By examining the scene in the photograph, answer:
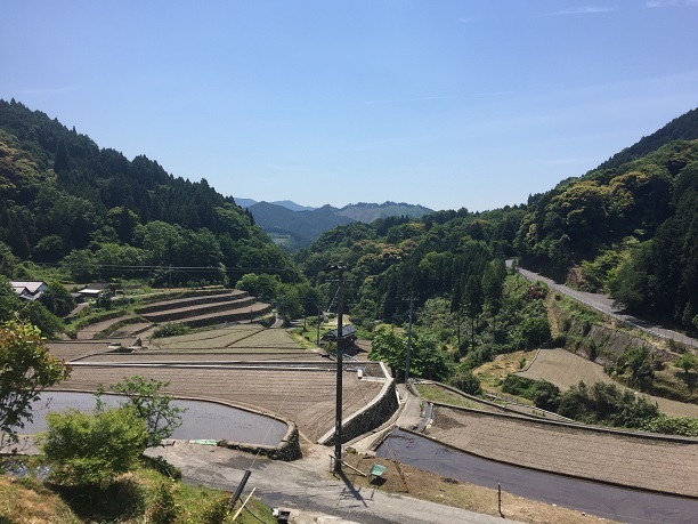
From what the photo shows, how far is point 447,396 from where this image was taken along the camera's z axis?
2650cm

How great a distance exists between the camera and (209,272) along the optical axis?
2817 inches

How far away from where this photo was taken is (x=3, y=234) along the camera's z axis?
5800 cm

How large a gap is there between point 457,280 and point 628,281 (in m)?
25.3

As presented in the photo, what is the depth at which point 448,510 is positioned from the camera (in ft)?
42.1

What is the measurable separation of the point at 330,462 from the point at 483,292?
38.2 metres

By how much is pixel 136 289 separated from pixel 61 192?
989 inches

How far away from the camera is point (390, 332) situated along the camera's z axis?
34.6 m

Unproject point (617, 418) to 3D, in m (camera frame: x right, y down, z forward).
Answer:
(13.57, 7.89, 24.42)

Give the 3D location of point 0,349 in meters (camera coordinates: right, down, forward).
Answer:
(-6.63, 1.67, 9.20)

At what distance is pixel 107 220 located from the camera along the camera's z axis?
7100cm

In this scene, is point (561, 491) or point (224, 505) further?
point (561, 491)

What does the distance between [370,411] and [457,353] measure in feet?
94.4

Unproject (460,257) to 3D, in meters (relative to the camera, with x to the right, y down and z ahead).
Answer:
(16.74, -0.69, 72.81)

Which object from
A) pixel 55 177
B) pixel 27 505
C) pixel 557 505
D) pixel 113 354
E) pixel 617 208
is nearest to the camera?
pixel 27 505

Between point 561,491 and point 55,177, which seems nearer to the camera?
point 561,491

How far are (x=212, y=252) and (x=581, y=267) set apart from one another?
5126 centimetres

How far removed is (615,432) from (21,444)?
21.3 meters

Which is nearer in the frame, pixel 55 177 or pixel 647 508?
pixel 647 508

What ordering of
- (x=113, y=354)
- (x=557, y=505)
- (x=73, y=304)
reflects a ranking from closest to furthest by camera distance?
(x=557, y=505), (x=113, y=354), (x=73, y=304)

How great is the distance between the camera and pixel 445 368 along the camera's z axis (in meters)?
33.4

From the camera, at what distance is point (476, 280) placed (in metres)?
48.7

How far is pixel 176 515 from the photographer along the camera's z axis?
9.49 m
